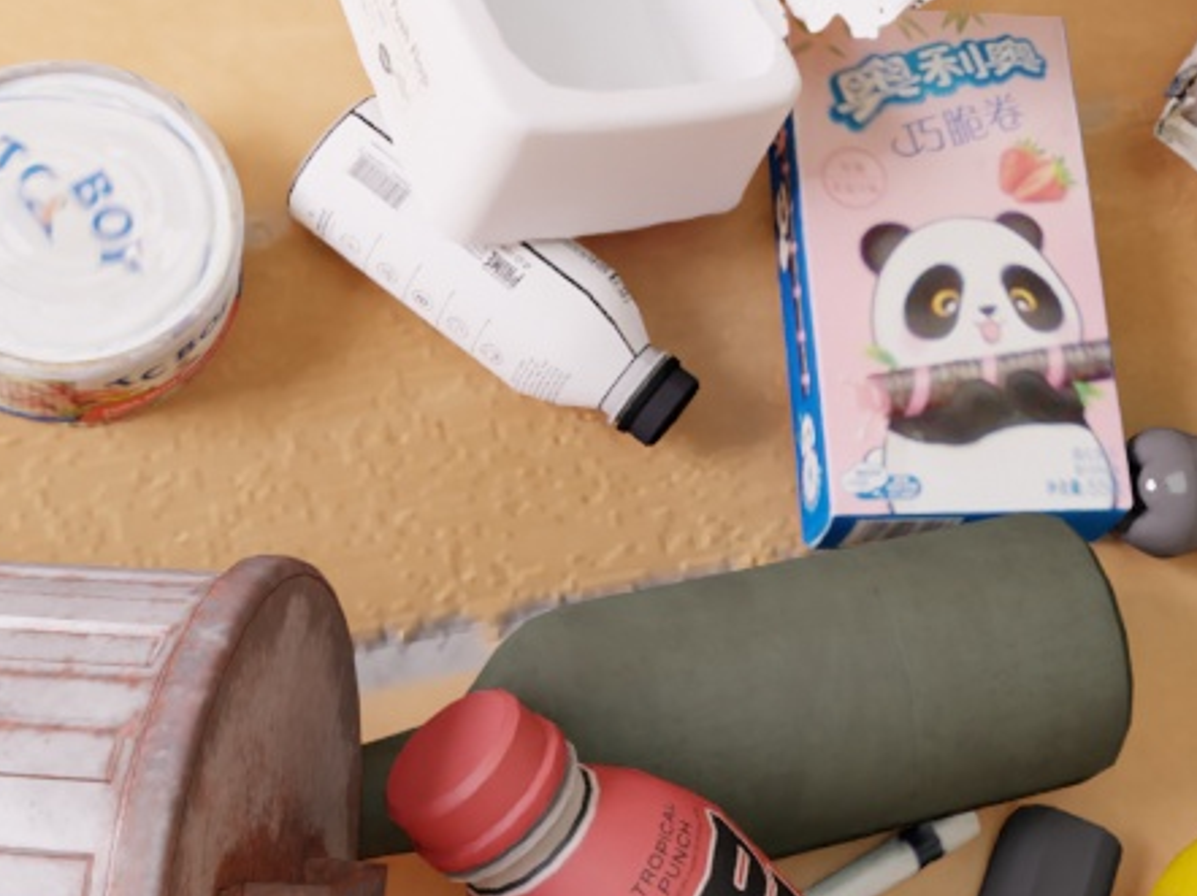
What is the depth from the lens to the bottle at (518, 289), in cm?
65.5
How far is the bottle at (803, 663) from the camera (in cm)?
61.0
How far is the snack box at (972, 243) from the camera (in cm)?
69.8
